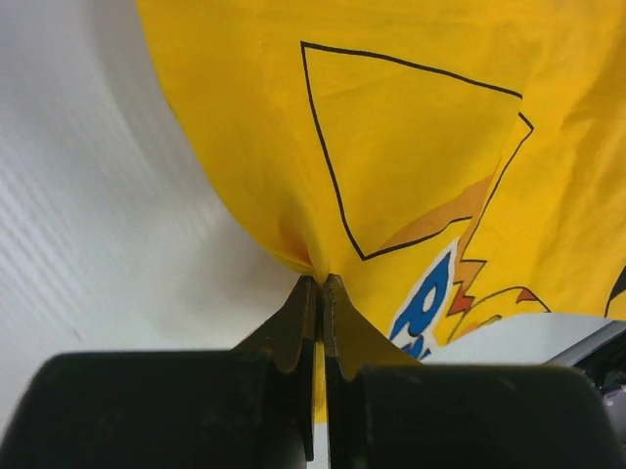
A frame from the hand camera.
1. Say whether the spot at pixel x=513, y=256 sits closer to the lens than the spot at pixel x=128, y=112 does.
No
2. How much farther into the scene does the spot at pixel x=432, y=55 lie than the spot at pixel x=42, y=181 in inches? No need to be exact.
Approximately 1 in
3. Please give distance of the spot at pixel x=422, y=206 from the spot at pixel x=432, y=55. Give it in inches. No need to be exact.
Approximately 3 in
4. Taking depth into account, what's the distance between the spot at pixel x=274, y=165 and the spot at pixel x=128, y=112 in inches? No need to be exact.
Approximately 2 in
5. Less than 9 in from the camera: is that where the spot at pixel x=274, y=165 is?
Yes
